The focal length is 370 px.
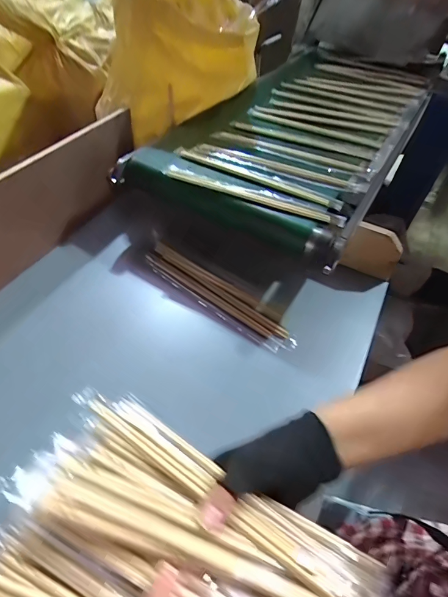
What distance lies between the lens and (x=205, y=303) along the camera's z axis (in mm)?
536

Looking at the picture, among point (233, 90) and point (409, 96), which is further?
point (409, 96)

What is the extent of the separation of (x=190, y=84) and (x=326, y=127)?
25.4 centimetres

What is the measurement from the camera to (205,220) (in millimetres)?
547

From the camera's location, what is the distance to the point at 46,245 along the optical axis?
0.581m

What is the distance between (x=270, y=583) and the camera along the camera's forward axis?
9.74 inches

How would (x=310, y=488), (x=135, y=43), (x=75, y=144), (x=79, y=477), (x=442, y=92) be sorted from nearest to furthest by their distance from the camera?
(x=79, y=477)
(x=310, y=488)
(x=75, y=144)
(x=135, y=43)
(x=442, y=92)

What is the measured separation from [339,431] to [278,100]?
2.167 ft

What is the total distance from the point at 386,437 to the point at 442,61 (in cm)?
106.3

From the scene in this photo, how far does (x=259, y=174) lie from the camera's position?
0.535 meters

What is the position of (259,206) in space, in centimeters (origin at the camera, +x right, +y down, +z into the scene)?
(4.8, -12.4, 49.1)

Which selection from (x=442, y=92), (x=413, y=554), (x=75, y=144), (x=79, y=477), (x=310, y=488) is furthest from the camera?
(x=442, y=92)

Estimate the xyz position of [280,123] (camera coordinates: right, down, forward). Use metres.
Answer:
(0.103, -0.319, 0.667)

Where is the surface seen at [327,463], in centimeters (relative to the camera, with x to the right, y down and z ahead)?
(9.0, 14.2, 31.7)

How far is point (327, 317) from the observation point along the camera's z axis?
64.4 cm

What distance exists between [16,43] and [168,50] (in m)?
0.455

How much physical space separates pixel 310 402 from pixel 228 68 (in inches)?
20.67

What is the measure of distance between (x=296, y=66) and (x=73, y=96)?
1.677 ft

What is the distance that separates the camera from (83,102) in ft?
2.582

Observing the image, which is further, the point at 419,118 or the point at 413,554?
the point at 419,118

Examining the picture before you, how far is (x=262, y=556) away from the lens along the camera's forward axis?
265 millimetres

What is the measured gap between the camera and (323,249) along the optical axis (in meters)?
0.468

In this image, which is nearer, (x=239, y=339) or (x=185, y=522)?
(x=185, y=522)
